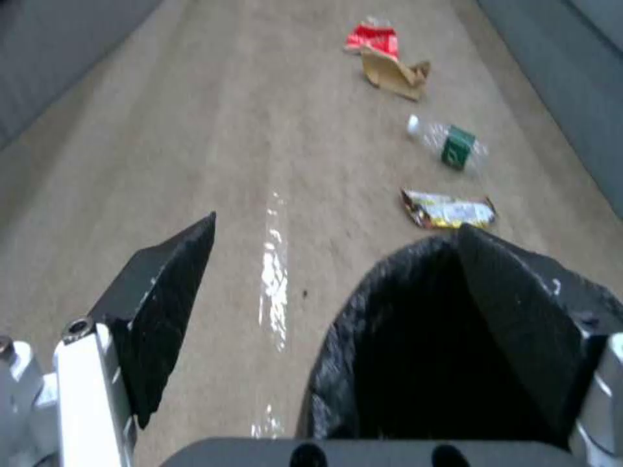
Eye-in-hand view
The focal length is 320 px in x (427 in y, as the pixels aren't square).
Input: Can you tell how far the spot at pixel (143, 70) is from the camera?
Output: 83.9 cm
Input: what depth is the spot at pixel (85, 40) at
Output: 79.2 cm
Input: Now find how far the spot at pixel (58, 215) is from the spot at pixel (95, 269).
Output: 13.7 cm
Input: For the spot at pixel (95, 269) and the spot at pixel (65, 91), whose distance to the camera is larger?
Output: the spot at pixel (65, 91)
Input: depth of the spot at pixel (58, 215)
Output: 57.0 cm
